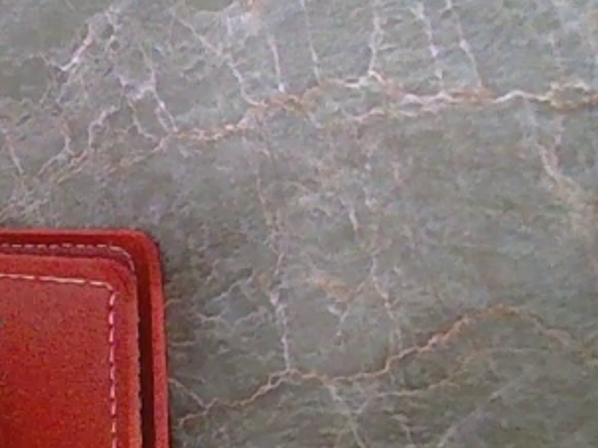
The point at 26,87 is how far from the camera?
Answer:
Around 13.4 cm
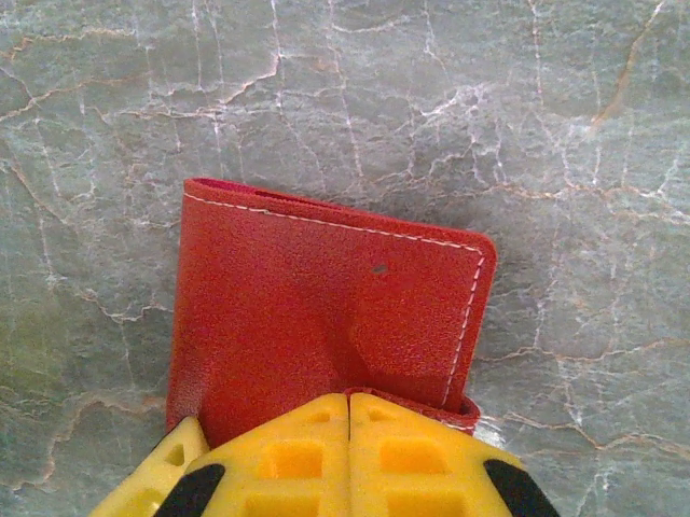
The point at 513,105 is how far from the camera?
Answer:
Around 9.6 cm
